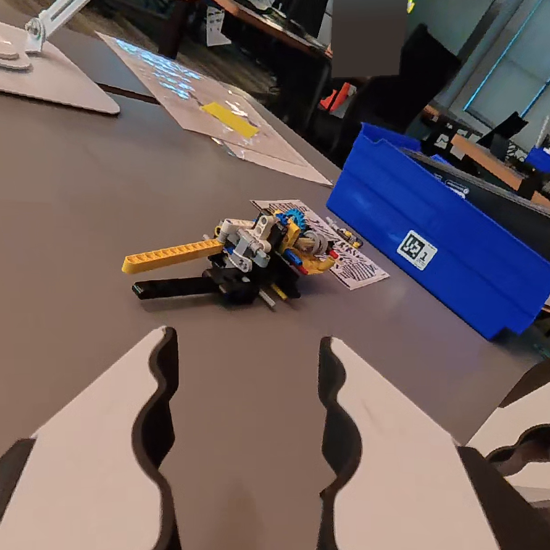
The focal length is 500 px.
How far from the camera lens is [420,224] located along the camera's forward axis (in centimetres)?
60.7

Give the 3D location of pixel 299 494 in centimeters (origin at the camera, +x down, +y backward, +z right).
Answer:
(11.2, -23.7, 1.2)

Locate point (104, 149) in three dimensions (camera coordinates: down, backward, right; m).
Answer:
(-0.105, -0.469, -0.151)

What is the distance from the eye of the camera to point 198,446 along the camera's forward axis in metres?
0.230

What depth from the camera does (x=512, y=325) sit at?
0.561 meters

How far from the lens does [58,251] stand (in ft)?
1.011

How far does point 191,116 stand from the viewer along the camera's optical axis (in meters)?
0.687

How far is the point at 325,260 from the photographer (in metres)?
0.442

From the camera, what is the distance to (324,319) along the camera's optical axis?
414 mm

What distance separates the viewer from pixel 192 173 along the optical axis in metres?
0.528

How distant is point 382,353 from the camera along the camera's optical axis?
417 mm
